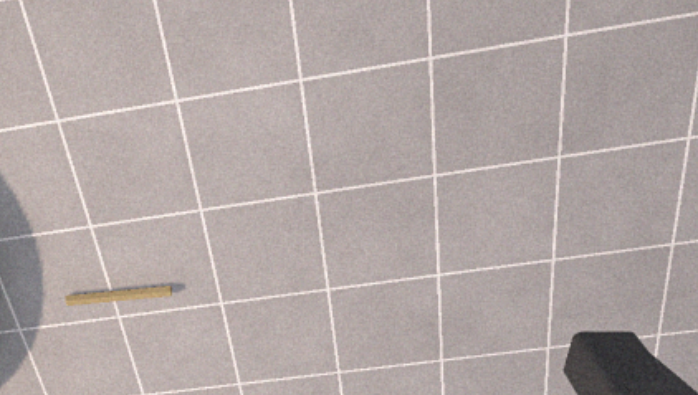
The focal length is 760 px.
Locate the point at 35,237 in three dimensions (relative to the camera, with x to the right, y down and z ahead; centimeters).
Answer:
(-16.4, 2.0, 37.8)

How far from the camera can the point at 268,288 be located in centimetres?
40.8

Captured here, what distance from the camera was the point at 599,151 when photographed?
39.3 cm

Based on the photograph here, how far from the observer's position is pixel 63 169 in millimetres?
363

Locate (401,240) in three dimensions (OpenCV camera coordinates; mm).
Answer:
(26, 23, 404)

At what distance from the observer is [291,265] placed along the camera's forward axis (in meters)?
0.40

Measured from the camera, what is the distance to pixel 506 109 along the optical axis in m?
0.38

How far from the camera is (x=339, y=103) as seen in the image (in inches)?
14.42

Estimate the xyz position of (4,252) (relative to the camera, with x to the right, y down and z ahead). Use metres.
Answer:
(-0.183, 0.028, 0.380)

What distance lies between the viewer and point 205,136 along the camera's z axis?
365 millimetres

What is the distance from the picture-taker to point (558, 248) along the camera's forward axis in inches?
16.39

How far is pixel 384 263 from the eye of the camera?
409 millimetres
